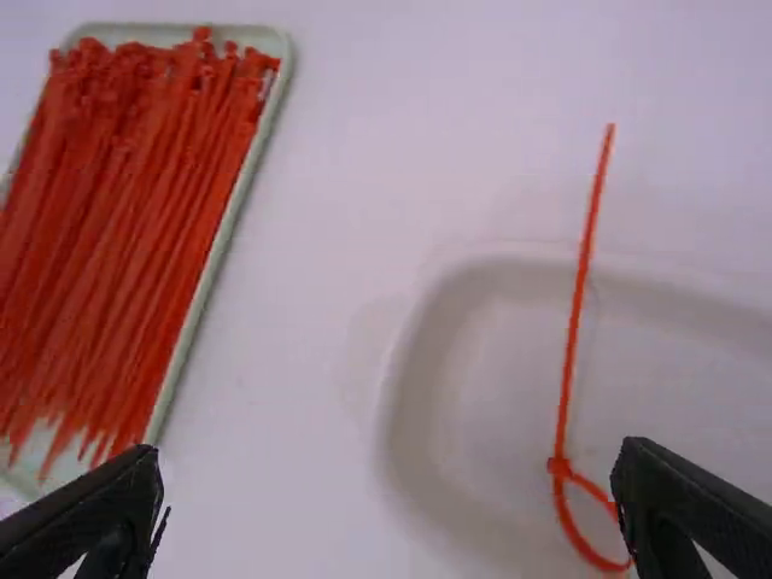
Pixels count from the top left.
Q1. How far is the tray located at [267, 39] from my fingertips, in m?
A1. 0.353

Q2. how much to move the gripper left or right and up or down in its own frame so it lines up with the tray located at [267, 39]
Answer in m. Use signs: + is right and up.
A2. -0.092, 0.092

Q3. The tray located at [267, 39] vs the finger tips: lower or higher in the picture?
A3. higher

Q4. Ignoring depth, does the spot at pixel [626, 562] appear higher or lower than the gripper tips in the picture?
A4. lower

